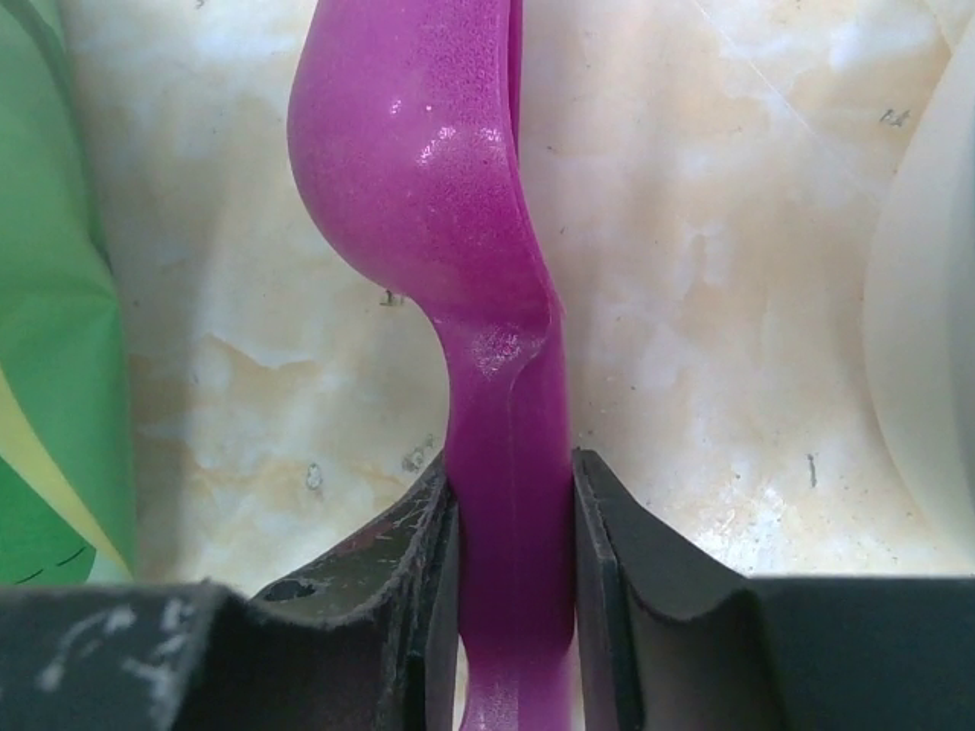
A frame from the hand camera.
Operator: Camera view: the purple scoop @ <405, 92> left or right of the gripper?
Robot: left
Operator: Is the green bag @ <15, 495> left or right of the robot hand?
Robot: left
Operator: With 2 inches more along my pointing direction, would I still be short of the purple scoop @ <405, 92>?
Robot: no
Operator: Estimate how far from the lens the green bag @ <15, 495> is.
Robot: ~4.2 inches
